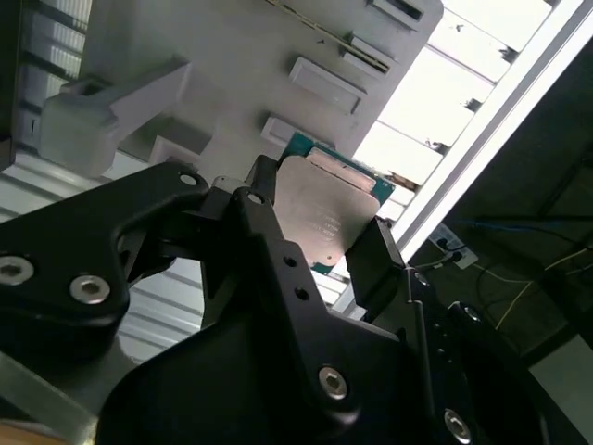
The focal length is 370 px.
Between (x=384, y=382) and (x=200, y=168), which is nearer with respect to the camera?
(x=384, y=382)

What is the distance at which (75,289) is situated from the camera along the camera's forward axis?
0.061m

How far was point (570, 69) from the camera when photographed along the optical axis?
1.005 m

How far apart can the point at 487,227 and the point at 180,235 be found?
134.1 centimetres

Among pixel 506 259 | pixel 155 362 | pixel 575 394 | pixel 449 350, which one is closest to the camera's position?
pixel 155 362

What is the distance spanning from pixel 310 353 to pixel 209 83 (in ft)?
0.838

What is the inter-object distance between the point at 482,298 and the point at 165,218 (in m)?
1.597

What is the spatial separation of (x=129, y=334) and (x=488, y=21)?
47.4 cm

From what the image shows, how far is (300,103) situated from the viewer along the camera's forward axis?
0.281 m

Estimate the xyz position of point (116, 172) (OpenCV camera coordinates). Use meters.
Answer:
(-0.160, -0.042, 0.327)

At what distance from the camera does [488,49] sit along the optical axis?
26.3 cm

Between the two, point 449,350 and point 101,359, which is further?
point 449,350

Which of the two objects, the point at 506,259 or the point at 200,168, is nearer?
the point at 200,168

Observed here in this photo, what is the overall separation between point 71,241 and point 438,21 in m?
0.264

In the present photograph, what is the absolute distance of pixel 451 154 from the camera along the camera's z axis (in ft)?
0.995

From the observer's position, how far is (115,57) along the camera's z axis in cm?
27.1

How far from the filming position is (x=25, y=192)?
342 mm

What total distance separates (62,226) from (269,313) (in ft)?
0.146

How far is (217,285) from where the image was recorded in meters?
0.105

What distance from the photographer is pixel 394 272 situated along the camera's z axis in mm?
129

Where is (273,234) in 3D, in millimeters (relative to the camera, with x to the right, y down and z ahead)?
(-6, 4, 98)

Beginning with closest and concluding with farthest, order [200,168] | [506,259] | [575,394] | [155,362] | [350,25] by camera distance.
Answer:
[155,362], [350,25], [200,168], [506,259], [575,394]

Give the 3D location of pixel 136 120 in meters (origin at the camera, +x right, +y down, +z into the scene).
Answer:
(-0.090, -0.056, 0.206)
